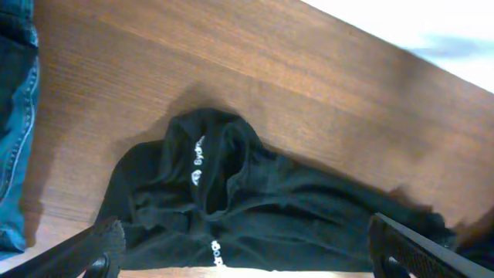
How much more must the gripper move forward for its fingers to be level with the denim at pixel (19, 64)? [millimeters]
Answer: Approximately 174 millimeters
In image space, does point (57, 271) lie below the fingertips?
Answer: Yes
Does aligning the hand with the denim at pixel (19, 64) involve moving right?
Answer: No
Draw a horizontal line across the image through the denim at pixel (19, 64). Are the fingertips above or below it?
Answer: Below
